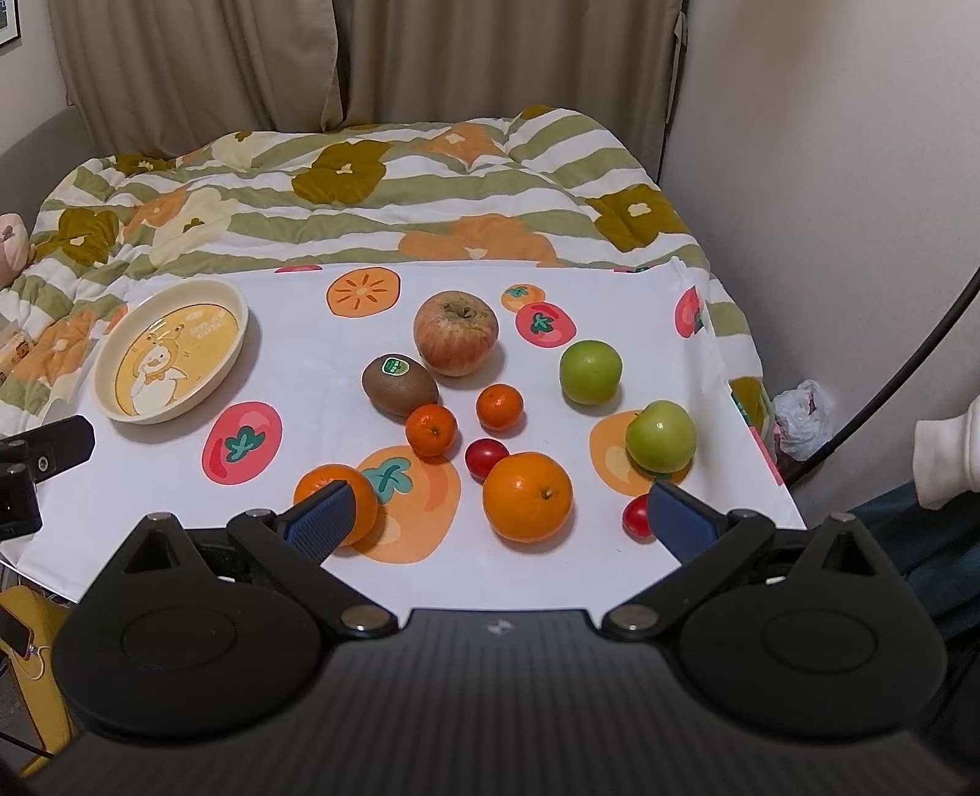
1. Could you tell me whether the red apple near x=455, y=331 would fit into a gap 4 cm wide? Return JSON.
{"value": false}
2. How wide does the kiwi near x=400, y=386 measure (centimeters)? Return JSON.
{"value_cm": 5.2}
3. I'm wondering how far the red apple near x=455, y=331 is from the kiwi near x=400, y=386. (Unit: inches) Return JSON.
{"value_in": 2.4}
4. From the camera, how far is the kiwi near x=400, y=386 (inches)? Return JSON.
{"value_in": 13.8}
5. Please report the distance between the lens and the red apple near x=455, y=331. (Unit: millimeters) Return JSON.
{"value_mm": 355}
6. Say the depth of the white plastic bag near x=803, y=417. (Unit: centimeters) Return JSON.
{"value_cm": 70.5}
